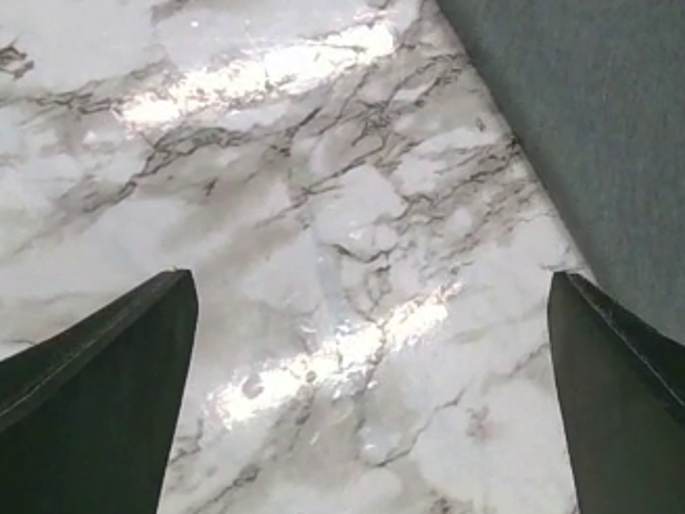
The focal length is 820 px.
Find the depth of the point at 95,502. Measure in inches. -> 4.3 inches.
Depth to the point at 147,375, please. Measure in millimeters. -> 127 millimeters.
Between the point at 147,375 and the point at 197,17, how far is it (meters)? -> 0.231 meters.
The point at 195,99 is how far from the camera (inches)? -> 12.9 inches.
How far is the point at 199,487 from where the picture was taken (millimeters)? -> 336 millimeters.
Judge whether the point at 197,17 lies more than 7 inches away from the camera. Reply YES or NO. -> YES.
